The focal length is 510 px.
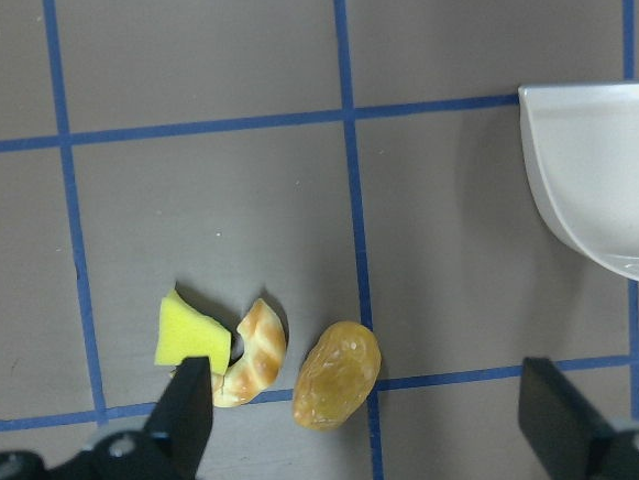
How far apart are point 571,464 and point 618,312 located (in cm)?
40.7

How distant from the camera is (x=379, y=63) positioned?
1.423 ft

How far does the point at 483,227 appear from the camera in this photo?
1.468 ft

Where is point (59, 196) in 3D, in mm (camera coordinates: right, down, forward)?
(-222, -37, 437)

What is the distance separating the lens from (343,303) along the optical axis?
1.471ft

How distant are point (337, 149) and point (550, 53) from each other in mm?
206

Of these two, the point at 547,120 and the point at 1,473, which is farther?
the point at 547,120

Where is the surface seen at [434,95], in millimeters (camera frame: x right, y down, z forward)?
(100, -125, 438)

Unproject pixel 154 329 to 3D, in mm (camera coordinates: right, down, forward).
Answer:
(-144, 78, 446)

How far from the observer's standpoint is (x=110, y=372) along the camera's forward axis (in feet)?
1.468

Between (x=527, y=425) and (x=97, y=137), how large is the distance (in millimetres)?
410

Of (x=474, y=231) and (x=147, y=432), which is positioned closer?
(x=147, y=432)

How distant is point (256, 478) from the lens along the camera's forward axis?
1.494 ft

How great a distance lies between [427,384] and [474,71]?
0.279 m

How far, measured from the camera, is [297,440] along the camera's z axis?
1.492 feet

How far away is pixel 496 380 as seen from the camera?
454mm

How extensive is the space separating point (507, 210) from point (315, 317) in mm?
194

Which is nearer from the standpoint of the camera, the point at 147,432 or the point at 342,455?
the point at 147,432

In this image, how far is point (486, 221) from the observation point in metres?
0.447

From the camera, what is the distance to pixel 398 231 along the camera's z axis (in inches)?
17.55

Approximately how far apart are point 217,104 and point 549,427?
379mm
